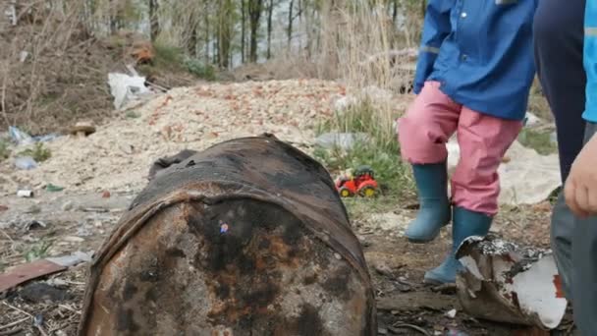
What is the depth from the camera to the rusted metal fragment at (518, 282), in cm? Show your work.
Opposite edges: (455, 282), (561, 282)
Actual size across the line of sight ≈ 34.4 cm
Apparent size = 561 - 455 = 106 px
Focal length ≈ 730 px
Distance from the camera = focal length * actual size / apparent size = 730 * 34.4 / 106 = 236.9 cm
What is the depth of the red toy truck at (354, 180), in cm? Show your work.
Opposite edges: (334, 182), (377, 182)
Actual size across the line of sight ≈ 26.2 cm
Apparent size = 377 - 334 = 43 px
Distance from the camera = focal length * actual size / apparent size = 730 * 26.2 / 43 = 444.8 cm
